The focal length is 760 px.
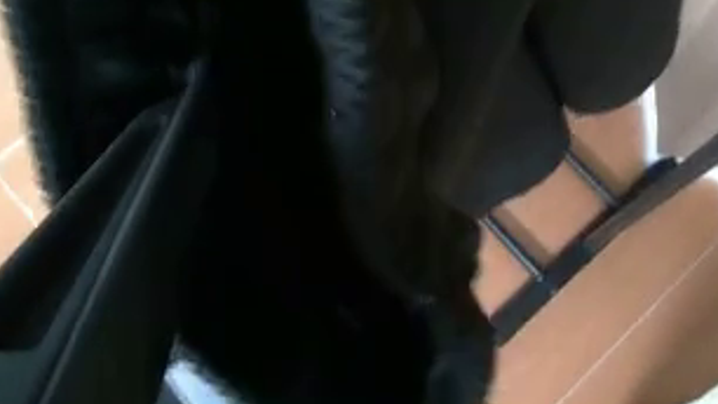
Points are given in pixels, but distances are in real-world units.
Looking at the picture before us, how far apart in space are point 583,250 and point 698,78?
29.5 cm

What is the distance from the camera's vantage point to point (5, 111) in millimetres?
1236

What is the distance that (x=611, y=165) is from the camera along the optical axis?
1.16m

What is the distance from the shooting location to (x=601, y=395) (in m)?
1.08

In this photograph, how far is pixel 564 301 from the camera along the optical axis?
1115mm

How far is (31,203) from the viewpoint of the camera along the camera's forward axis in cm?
120.0

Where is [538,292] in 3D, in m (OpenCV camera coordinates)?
(0.262, 0.130, 1.095)

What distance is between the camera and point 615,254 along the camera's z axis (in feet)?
3.71

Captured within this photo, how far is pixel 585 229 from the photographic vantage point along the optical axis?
112.7cm

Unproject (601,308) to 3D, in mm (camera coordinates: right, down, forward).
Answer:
(362, 158, 1112)

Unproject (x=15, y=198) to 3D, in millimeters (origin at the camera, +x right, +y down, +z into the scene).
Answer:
(-514, -9, 1209)

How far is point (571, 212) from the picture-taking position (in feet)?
3.71

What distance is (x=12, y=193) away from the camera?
121.1 cm
